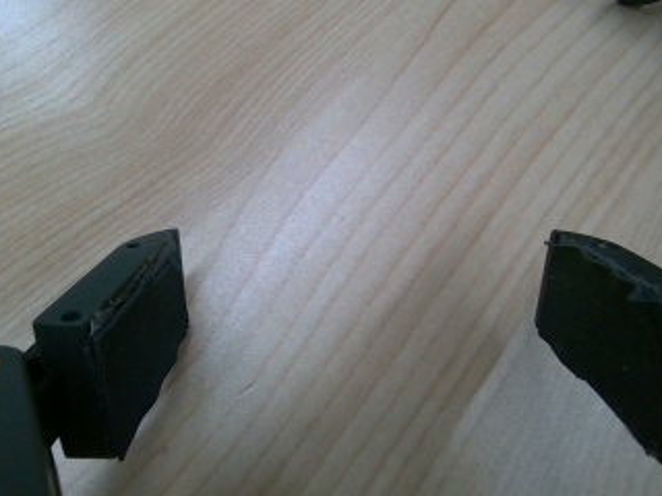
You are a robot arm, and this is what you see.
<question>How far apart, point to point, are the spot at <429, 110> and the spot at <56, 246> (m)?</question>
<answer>about 0.106m</answer>
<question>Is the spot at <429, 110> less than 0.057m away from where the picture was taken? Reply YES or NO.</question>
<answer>NO</answer>
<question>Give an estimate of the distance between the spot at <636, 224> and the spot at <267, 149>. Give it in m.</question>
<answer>about 0.104m</answer>
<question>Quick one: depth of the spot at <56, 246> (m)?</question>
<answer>about 0.105m</answer>
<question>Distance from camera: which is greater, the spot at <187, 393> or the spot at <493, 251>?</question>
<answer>the spot at <493, 251></answer>
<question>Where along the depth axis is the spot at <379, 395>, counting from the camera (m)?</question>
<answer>about 0.102m</answer>
